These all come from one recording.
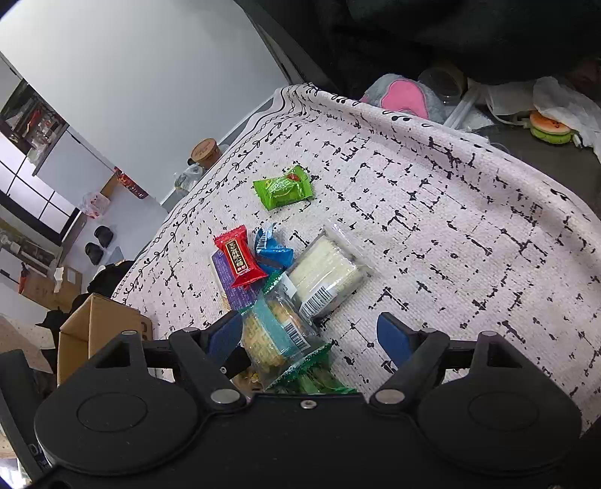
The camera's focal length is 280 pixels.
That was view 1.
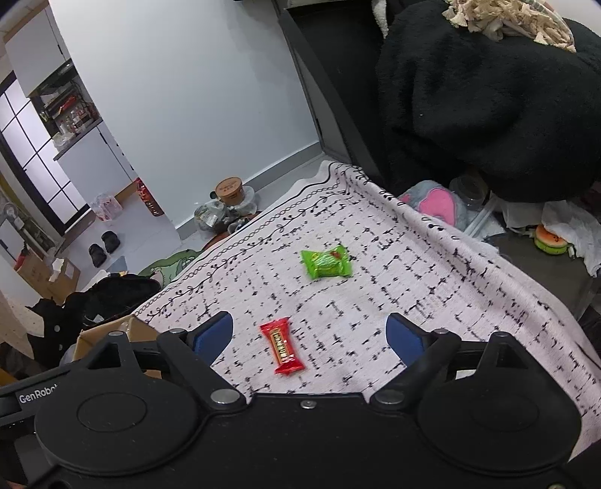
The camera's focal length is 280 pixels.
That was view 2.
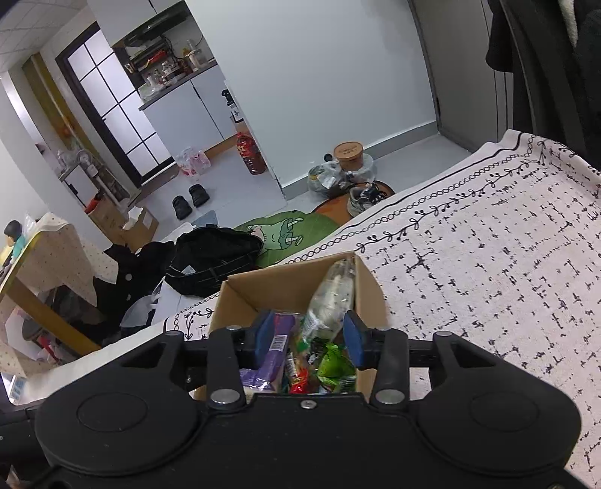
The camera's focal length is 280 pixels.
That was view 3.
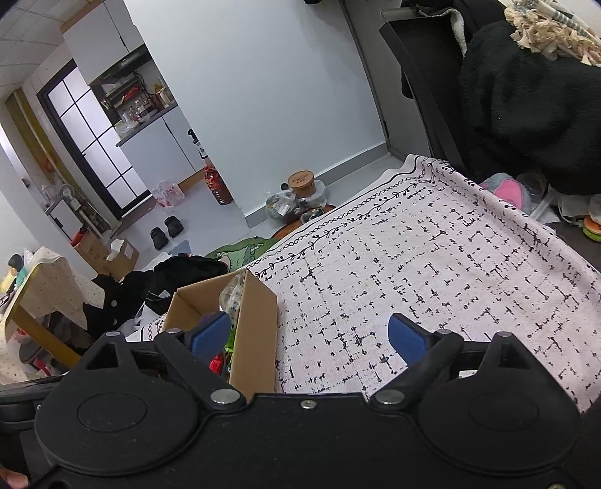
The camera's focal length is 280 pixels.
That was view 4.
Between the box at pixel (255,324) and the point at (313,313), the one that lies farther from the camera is the point at (313,313).
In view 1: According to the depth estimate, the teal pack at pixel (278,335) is 19.2cm from the camera.
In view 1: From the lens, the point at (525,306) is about 15.1cm away.
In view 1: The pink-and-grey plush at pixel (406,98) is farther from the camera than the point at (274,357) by 6.0cm.
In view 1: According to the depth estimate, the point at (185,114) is 110.9cm from the camera.
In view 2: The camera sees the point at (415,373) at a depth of 6.5cm.
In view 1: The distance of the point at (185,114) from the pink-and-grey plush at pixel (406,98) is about 118.5cm.
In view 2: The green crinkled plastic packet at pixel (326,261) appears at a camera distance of 34.4cm.
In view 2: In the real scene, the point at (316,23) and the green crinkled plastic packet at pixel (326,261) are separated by 33.7cm, point to point.
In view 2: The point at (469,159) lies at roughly 28.0cm from the camera.
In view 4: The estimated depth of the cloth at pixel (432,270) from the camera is 36.0cm.
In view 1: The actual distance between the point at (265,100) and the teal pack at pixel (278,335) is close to 139.0cm.
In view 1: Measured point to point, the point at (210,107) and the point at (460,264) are 131.7cm apart.
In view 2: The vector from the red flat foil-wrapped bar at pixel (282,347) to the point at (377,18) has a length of 49.9cm.
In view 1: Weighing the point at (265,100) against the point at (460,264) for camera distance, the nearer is the point at (460,264).
